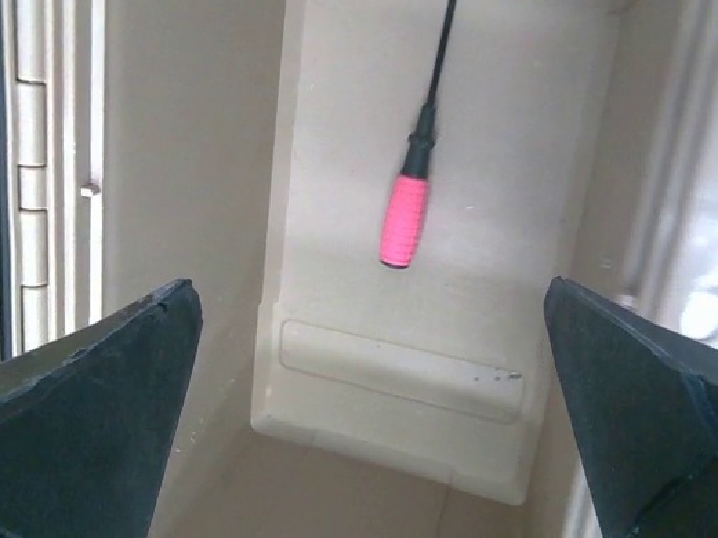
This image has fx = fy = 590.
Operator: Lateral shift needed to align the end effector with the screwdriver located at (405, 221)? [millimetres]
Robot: Right by 18 mm.
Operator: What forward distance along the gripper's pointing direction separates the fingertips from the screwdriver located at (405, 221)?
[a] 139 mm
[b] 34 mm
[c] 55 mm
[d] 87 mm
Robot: a
